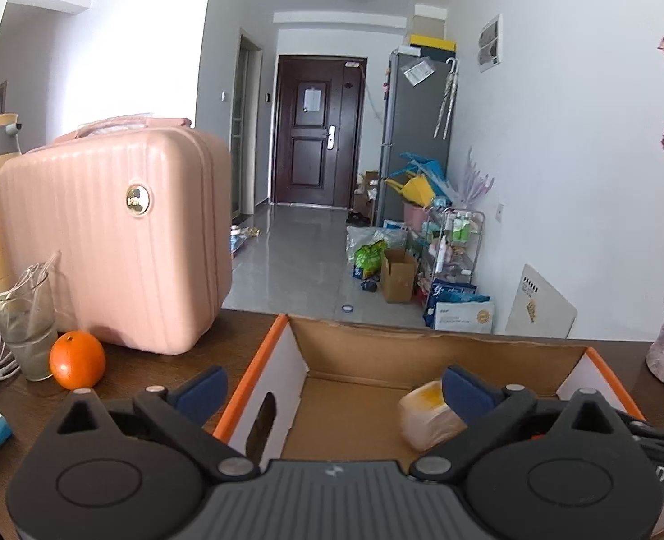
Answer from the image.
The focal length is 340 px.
Question: what is distance of point (235, 91) to the camera
Answer: About 3.07 m.

Question: What's the distance from my viewpoint to point (429, 17)?
Answer: Its depth is about 2.69 m.

Question: Depth of point (315, 117) minus depth of point (385, 339)?
Answer: It's 3.98 m deeper.

Question: Where along the depth axis is point (141, 31), counting from the camera?
Answer: Looks like 1.93 m.

Question: At what distance from the camera does point (525, 51) appear?
Answer: Looks like 1.21 m.

Question: Point (300, 27) — depth?
Answer: Roughly 3.70 m from the viewpoint.

